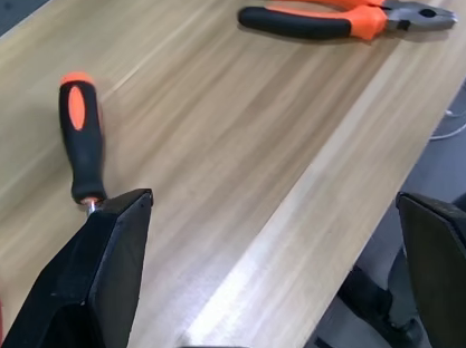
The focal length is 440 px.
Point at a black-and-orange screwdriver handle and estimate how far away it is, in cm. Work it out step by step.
Position in the image: (83, 137)
Opposite edges: (64, 140), (102, 135)
Apparent span = √((102 − 64)² + (140 − 135)²) = 38 px
Real span ≈ 2.2 cm
Depth = focal length × real span ÷ apparent span = 440 × 2.2 ÷ 38 = 25.5 cm
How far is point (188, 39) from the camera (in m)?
0.318
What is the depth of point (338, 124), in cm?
28.5
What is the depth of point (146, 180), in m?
0.265
